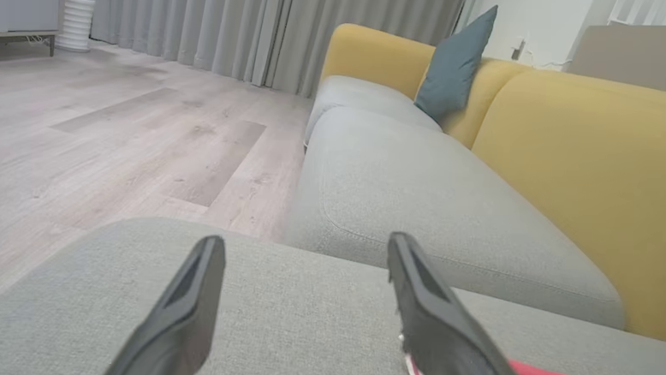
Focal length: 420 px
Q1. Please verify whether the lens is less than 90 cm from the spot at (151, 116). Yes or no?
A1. no

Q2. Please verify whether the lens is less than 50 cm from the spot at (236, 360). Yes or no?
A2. yes

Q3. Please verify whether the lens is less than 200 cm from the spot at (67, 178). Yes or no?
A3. yes

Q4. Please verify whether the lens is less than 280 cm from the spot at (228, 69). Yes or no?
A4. no

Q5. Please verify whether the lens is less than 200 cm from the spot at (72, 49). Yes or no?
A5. no

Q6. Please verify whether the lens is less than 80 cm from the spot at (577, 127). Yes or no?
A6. no

